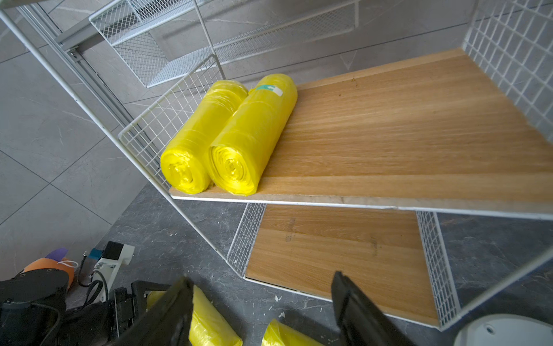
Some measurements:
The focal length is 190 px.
fingertips to the yellow roll near x=242, y=147 along approach axis - 7 centimetres
the yellow roll near x=242, y=147 horizontal side vs hand - left
